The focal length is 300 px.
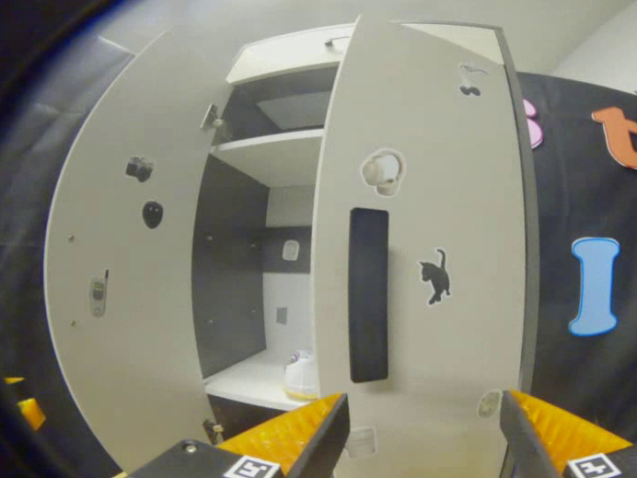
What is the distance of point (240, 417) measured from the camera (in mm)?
493

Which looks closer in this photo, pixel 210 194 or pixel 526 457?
pixel 526 457

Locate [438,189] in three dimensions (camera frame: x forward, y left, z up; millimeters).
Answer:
(263, -112, 57)

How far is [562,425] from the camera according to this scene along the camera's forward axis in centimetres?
6.1

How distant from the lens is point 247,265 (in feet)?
2.17

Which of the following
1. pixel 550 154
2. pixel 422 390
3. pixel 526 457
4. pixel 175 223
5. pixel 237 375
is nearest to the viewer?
pixel 526 457

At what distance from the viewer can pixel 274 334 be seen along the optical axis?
70.9cm

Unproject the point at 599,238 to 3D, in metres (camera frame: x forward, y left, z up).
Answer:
(0.516, -0.728, 0.032)

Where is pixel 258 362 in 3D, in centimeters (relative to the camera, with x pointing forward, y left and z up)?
(60.2, 15.5, -29.7)

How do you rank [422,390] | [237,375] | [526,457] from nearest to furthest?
[526,457] → [422,390] → [237,375]

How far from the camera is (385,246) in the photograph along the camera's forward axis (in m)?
0.24

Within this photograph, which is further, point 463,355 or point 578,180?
point 578,180

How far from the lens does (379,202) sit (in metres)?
0.25

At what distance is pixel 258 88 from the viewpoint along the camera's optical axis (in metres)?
0.54

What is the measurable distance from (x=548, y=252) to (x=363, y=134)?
2.107ft

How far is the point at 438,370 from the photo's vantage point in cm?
23.5

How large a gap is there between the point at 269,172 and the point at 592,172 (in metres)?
0.86

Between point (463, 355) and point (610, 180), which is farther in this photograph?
point (610, 180)

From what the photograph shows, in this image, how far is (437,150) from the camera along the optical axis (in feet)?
0.88

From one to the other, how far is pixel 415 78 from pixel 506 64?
202mm

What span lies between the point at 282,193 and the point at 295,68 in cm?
36.0

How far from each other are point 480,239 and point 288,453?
0.27m

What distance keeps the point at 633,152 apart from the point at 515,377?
93.2 centimetres
